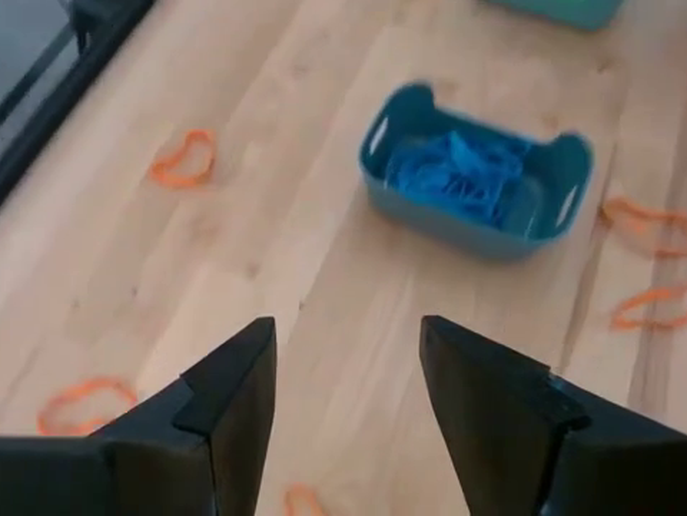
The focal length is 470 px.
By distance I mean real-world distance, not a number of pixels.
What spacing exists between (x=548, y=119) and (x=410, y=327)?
0.758ft

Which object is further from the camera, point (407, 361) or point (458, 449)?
point (407, 361)

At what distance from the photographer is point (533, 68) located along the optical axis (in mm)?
452

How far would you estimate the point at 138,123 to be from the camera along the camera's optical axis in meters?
0.435

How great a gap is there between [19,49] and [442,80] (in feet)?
5.781

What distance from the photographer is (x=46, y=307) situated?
363mm

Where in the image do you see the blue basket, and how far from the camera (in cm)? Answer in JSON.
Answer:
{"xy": [474, 172], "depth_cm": 37.0}

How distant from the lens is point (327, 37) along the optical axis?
0.474 meters

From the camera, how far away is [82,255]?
1.251ft

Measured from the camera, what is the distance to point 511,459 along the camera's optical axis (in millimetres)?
70

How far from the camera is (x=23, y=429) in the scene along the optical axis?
1.068 ft

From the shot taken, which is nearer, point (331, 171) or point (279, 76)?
point (331, 171)

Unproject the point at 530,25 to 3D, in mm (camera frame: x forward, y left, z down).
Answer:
(473, -182, -229)

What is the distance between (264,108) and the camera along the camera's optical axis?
0.440 metres

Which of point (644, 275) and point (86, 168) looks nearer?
point (644, 275)

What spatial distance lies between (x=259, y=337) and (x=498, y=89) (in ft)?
1.384

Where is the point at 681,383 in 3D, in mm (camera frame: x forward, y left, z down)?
(337, -232, 86)

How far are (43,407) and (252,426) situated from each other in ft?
1.113
